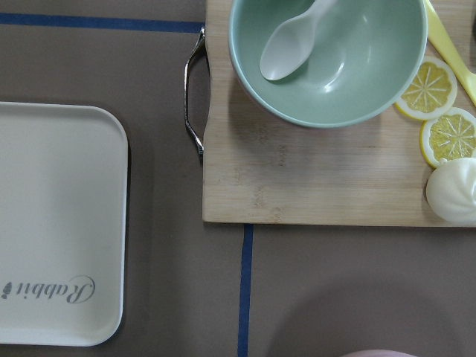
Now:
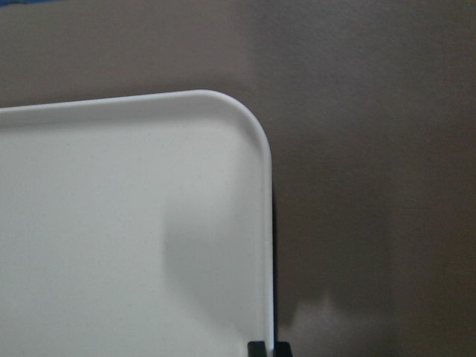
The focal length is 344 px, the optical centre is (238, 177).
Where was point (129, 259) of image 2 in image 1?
out of view
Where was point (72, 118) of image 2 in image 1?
out of view
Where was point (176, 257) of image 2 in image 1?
out of view
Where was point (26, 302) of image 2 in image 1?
out of view
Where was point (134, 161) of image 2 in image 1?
out of view
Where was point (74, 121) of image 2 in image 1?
out of view
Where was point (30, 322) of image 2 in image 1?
out of view
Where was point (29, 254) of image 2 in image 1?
out of view
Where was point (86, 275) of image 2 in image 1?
out of view
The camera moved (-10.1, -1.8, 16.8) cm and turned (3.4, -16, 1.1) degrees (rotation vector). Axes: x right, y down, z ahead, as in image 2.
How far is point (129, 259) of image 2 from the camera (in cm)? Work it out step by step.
In image 1: out of view, so can't triangulate
Depth by eye ≈ 19.4 cm
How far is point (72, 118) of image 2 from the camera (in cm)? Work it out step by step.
In image 1: out of view, so can't triangulate
Depth by eye ≈ 20.5 cm
